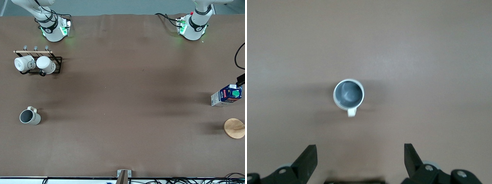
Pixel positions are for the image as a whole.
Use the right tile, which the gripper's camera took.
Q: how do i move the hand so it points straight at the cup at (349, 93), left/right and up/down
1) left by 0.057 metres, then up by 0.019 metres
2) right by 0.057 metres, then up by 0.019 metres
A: 1
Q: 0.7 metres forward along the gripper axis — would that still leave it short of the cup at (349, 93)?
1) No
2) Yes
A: 1
